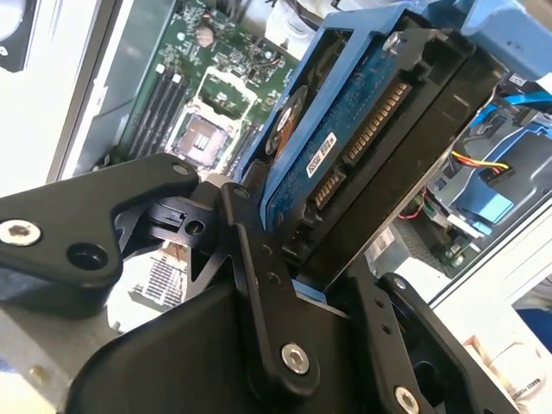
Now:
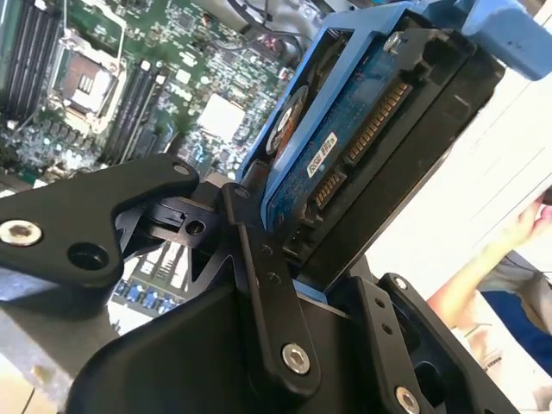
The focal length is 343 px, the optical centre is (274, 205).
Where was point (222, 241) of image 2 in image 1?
on the gripper
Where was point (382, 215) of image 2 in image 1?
on the gripper
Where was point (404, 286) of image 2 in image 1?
on the gripper
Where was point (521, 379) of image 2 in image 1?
out of view
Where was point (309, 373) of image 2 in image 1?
on the gripper
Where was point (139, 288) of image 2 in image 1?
hidden
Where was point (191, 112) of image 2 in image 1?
hidden
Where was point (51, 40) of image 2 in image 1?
[174, 103]
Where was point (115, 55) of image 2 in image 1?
[231, 115]
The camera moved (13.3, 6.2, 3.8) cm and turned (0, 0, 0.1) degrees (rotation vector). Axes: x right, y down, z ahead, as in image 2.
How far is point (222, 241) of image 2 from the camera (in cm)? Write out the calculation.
Same point in image 1: it moves with the camera, so can't triangulate
Depth by eye ≈ 10.1 cm
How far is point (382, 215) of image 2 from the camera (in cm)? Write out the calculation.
Same point in image 1: it moves with the camera, so can't triangulate
Depth by eye ≈ 9.8 cm
